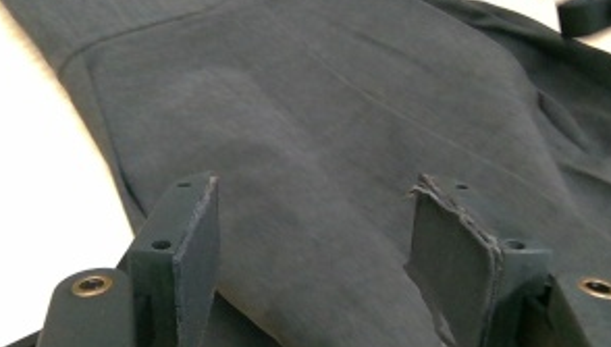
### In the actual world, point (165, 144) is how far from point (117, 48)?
2.8 inches

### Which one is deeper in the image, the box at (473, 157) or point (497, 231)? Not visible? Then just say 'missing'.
missing

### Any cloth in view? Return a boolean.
True

